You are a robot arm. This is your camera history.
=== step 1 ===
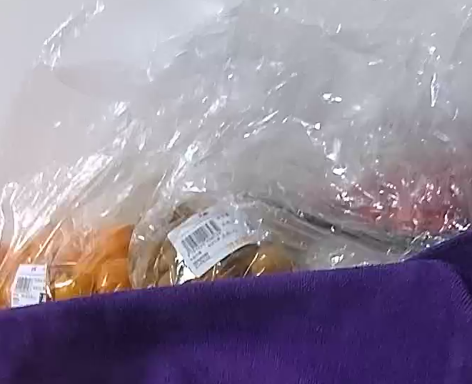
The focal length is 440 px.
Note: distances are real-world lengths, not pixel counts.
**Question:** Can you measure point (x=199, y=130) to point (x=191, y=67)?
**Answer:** About 2.2 inches apart.

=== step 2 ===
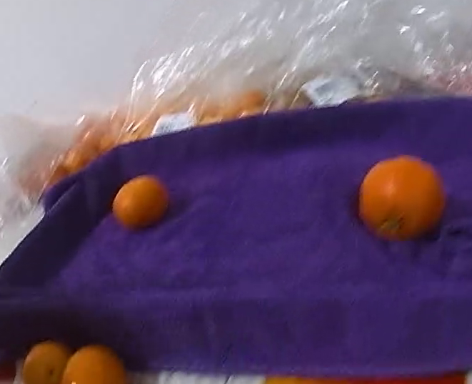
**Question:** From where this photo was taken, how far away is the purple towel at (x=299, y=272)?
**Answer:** The purple towel at (x=299, y=272) sits about 8.7 inches away.

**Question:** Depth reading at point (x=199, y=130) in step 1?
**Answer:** That's 12.1 inches.

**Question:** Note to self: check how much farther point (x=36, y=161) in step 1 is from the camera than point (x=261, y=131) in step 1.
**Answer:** The gap is 2.8 inches.

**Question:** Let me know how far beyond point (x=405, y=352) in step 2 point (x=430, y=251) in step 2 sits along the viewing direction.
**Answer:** 2.1 inches more distance.

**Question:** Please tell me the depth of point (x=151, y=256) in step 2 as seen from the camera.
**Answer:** The camera is 10.9 inches from point (x=151, y=256) in step 2.

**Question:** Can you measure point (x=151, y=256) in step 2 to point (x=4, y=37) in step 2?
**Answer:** Somewhere around 18.8 inches.

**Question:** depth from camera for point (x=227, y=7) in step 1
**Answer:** It's roughly 13.4 inches from the lens.

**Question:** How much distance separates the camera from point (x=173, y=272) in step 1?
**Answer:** Point (x=173, y=272) in step 1 sits about 10.3 inches away.

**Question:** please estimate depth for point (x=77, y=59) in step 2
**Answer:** The camera is 21.4 inches from point (x=77, y=59) in step 2.

